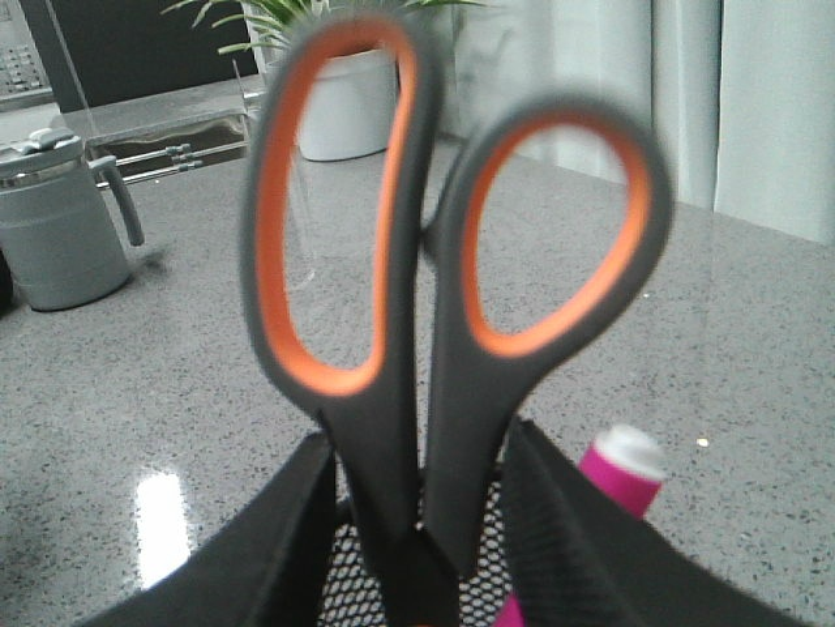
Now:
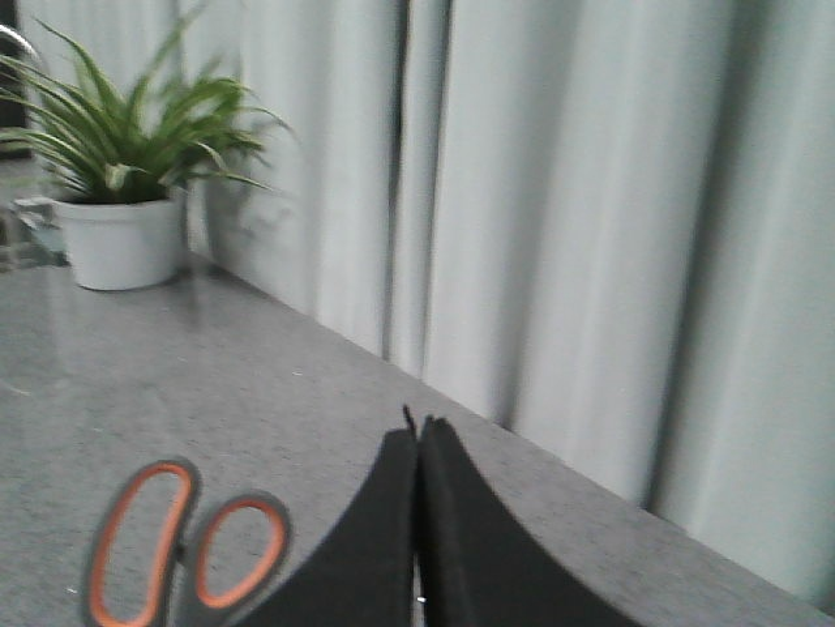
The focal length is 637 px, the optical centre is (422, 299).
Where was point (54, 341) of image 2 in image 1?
[285, 206]
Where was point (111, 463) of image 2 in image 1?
[350, 304]
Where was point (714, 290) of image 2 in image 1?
out of view
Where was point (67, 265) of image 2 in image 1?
[292, 147]
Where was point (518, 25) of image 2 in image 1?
out of view
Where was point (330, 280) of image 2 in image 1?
hidden
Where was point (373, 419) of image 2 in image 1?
hidden
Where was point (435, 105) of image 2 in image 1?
out of view
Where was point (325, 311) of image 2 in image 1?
[565, 151]
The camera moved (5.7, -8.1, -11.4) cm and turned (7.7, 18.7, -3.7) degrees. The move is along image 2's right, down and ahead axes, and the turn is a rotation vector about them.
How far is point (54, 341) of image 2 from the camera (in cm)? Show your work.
In image 1: (285, 206)
Lens distortion: small
Without the rotation = (285, 206) rotated by (-7.7, -18.7, 3.7) degrees = (50, 269)
Shift in y = 269 - 341 = -72 px
Pixels from centre = 269 - 299 = -30 px
Depth = (focal length × move down - pixels from centre × move ahead) / shift = (637 × (-8.1) - (-30) × (-11.4)) / (-72) = (-5159.7 - 342) / (-72) = -5501.7 / (-72) = 76.4 cm
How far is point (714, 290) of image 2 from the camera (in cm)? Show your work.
In image 1: out of view, so can't triangulate
Depth by eye ≈ 46.4 cm
